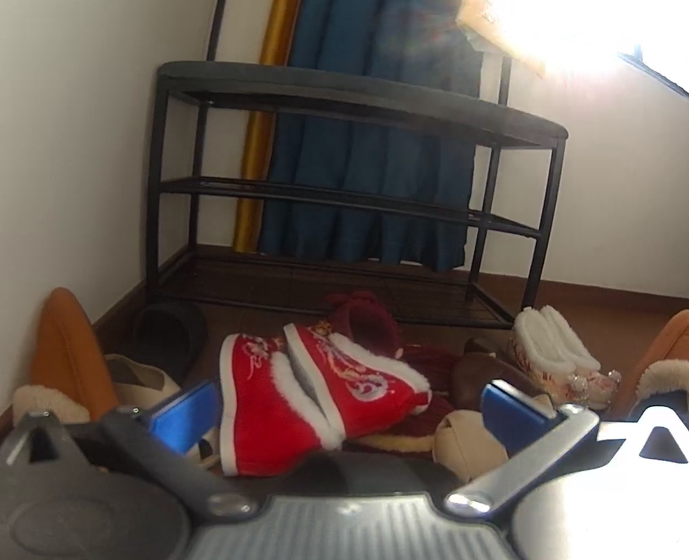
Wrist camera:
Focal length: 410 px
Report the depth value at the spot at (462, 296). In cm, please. Roughly 104.9 cm.
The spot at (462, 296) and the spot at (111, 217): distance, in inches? Roughly 33.2 in.
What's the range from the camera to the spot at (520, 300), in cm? Roughly 118.3 cm.
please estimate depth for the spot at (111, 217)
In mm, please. Roughly 565 mm.
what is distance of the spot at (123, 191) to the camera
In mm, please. Roughly 595 mm.
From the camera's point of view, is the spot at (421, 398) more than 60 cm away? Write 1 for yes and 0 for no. 0
